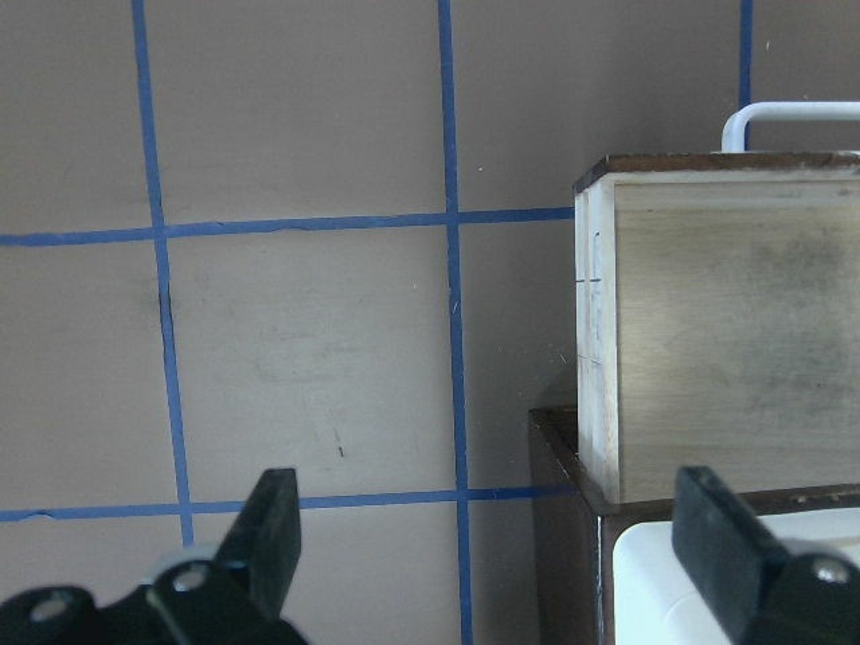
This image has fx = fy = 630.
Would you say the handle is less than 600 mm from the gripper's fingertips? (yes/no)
Yes.

